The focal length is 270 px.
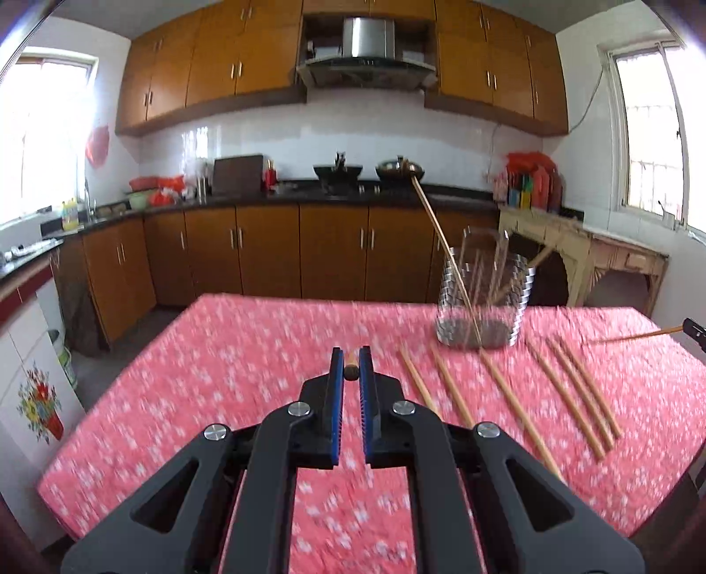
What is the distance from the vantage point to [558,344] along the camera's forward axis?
37.5cm

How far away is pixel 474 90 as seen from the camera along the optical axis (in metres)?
1.277

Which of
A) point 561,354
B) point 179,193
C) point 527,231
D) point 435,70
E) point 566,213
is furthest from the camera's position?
point 179,193

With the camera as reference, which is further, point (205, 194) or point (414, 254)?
point (205, 194)

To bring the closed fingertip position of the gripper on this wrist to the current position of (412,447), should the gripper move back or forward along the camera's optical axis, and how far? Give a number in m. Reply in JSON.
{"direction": "back", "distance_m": 0.072}

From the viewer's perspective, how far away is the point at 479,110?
4.839 feet

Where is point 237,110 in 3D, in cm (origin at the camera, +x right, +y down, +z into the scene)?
(-87.6, -134.2, 161.3)

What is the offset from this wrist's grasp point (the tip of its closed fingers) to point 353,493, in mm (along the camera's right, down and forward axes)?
(1, 133, 44)

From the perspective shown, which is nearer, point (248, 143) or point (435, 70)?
point (435, 70)

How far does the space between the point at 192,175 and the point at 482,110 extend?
221.7 cm

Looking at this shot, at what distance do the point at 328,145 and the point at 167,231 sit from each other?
1.258 m

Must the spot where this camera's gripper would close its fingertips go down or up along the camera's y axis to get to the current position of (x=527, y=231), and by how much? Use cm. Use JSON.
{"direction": "up", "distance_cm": 30.0}

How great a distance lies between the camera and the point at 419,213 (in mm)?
1409

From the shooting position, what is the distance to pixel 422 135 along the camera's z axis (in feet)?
5.687

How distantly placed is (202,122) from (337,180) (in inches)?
51.93

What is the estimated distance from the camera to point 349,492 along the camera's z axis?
176 millimetres

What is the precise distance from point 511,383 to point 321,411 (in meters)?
0.325

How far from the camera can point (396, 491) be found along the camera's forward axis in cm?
17.7

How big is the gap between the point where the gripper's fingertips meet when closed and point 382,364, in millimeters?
228

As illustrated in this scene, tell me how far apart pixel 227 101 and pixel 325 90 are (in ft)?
2.348

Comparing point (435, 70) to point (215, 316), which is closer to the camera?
point (215, 316)

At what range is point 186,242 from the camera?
145.8 centimetres

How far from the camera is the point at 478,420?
0.813 feet

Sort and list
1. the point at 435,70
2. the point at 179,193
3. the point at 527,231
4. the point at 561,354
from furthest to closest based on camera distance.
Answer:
the point at 179,193 → the point at 435,70 → the point at 527,231 → the point at 561,354

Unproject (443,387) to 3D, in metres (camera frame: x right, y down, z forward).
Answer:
(0.110, 0.122, 0.301)

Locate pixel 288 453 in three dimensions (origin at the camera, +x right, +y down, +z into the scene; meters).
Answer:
(-0.016, 0.040, 0.056)

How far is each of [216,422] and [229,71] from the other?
1949 millimetres
